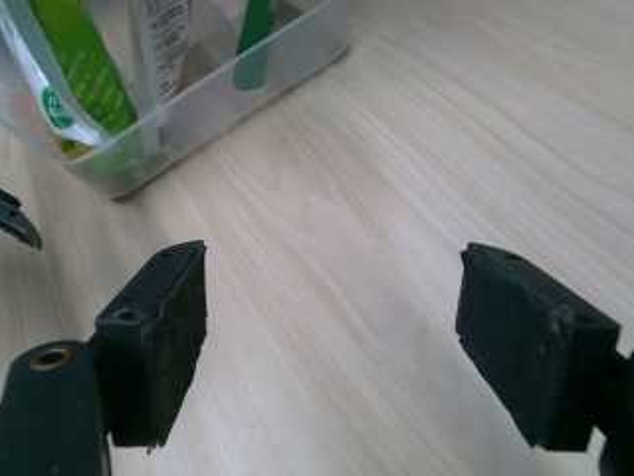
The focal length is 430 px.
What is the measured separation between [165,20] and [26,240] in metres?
0.157

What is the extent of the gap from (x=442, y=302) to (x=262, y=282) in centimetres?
9.5

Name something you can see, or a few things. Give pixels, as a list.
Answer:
- clear tub (288,60)

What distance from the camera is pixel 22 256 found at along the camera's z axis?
293 mm

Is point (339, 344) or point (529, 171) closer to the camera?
point (339, 344)

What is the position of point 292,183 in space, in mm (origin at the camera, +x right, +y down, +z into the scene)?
(-16, -34, 270)

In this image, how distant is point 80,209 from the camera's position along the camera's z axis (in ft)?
0.998

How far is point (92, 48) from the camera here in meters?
0.255

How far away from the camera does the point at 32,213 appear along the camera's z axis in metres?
0.314

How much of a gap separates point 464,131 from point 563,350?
21.1 cm

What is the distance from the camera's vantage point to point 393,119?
0.277 meters

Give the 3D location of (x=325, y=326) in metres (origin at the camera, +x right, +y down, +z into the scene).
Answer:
(0.004, 0.044, 0.217)

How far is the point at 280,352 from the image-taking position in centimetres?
21.5

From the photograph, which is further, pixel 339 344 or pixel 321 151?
pixel 321 151

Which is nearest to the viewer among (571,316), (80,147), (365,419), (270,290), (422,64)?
(571,316)

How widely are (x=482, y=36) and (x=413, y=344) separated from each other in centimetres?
21.9

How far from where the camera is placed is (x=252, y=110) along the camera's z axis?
0.304 metres

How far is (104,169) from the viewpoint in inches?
10.36
